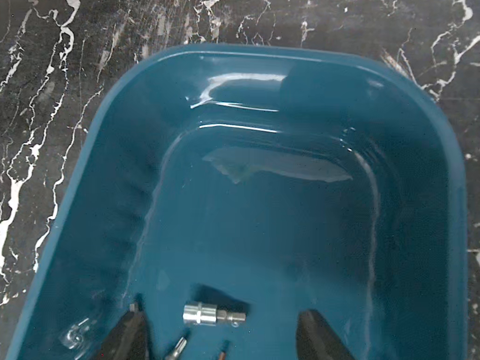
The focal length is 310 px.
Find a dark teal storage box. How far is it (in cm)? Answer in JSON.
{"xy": [87, 204], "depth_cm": 16.2}
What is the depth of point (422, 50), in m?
0.207
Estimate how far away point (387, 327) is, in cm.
15.4
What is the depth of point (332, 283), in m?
0.171
